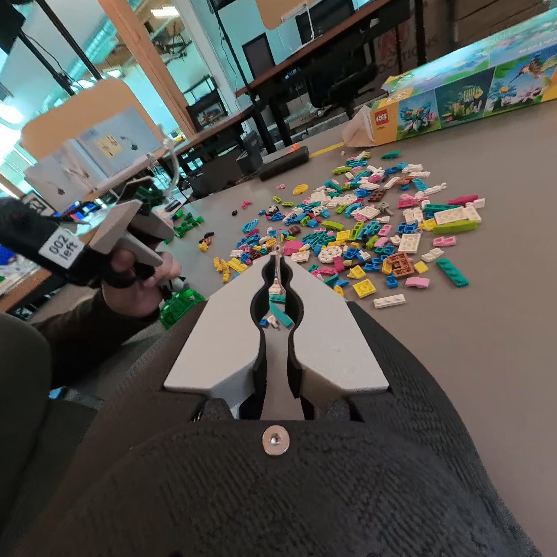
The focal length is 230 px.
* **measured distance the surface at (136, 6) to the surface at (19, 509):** 5.592 m
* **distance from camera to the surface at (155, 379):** 0.067 m
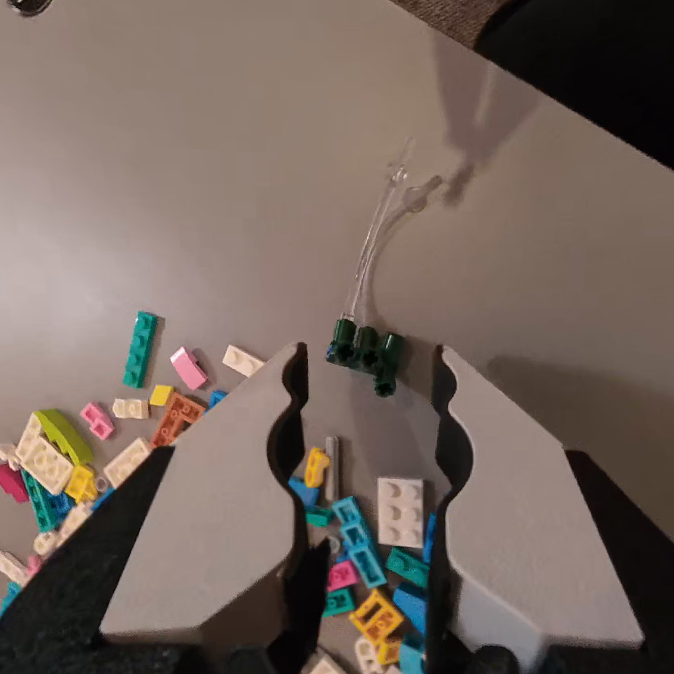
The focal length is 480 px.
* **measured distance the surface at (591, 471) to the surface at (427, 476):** 0.084 m
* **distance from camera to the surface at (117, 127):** 0.224 m
